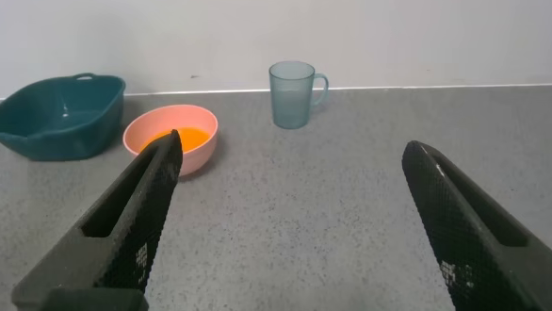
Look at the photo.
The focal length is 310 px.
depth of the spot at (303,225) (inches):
16.6
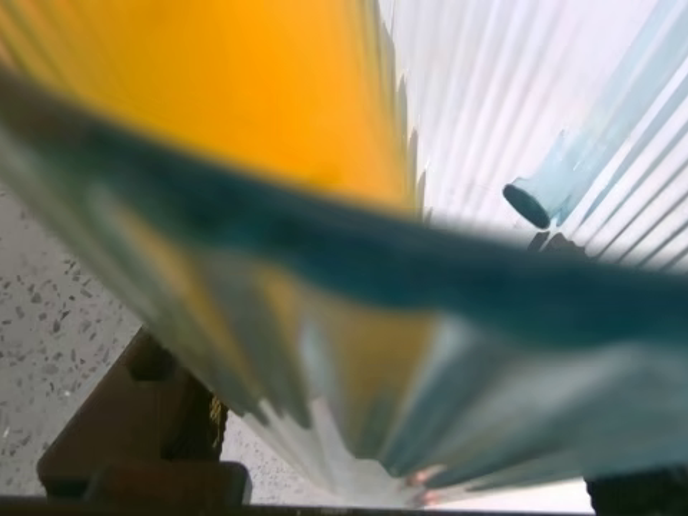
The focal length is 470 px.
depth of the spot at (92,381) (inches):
7.2
